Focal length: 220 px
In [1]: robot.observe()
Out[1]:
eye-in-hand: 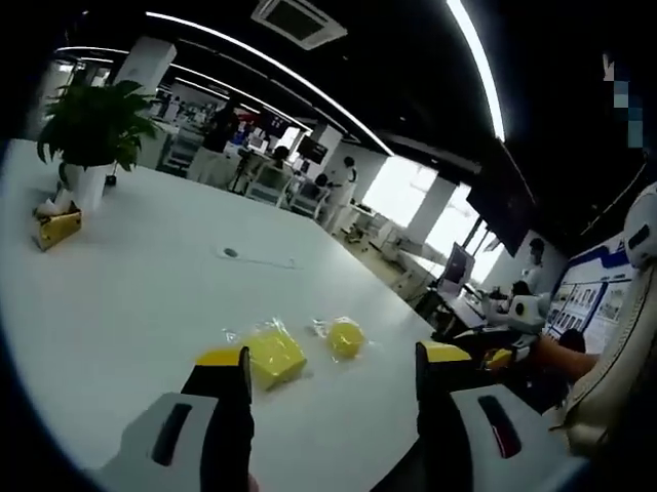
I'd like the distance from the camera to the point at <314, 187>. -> 3.26m
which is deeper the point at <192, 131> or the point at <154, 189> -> the point at <192, 131>
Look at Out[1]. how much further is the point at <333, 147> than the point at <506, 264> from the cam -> 3.11m
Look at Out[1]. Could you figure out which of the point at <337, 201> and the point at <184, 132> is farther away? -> the point at <337, 201>
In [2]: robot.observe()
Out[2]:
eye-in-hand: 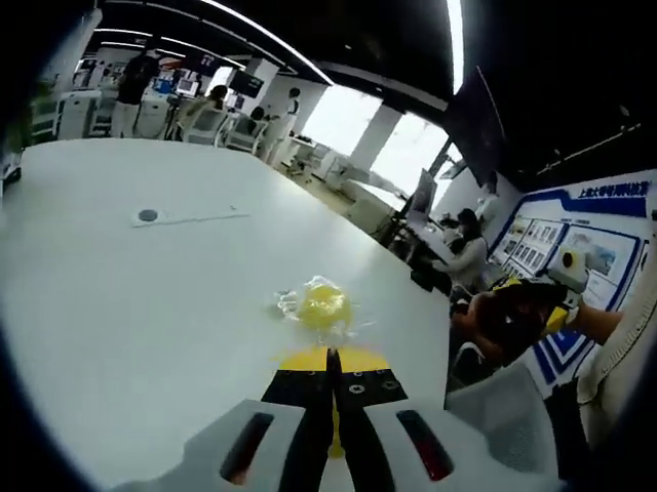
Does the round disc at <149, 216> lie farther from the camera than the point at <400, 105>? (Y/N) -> N
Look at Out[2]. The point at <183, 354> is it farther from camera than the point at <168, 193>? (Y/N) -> N
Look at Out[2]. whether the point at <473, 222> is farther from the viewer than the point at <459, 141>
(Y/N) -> Y
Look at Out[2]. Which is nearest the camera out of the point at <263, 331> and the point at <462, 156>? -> the point at <263, 331>
